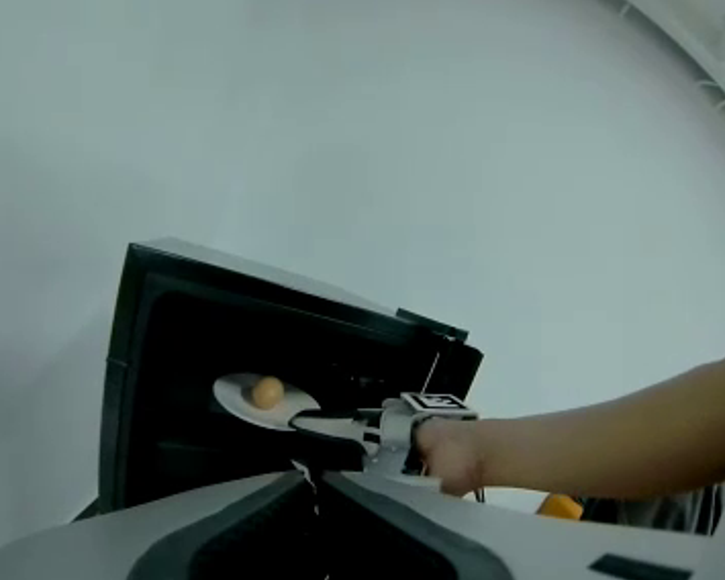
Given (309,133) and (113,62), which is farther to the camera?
(309,133)

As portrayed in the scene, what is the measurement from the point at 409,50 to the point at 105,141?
0.95m

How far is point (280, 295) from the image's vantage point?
292 millimetres

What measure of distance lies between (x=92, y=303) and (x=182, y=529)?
74.4 centimetres

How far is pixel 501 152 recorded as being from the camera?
97.5 centimetres

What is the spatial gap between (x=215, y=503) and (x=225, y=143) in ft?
3.35

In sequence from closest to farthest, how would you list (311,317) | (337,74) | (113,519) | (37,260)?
(113,519) < (311,317) < (37,260) < (337,74)

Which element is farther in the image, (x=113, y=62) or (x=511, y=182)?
(x=511, y=182)

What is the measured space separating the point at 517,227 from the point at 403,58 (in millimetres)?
670

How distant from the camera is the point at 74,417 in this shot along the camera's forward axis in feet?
1.69

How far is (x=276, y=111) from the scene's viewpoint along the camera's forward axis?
2.907 ft

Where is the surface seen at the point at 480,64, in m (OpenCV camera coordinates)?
(0.429, -0.785, 0.951)

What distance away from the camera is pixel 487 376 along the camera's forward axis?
1.02m

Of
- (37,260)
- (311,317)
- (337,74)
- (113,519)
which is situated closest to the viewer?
(113,519)

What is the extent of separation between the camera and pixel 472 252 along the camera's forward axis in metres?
0.98

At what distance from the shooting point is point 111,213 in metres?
0.55

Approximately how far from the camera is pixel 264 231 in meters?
0.91

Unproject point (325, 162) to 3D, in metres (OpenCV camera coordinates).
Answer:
(-0.105, -0.393, 0.914)

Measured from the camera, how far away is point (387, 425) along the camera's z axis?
0.857 ft

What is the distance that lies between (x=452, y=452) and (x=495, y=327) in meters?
0.87

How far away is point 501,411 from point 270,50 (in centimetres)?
147.3

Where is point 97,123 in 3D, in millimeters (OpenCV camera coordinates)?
(-495, -342, 433)

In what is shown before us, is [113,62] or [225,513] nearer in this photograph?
[225,513]
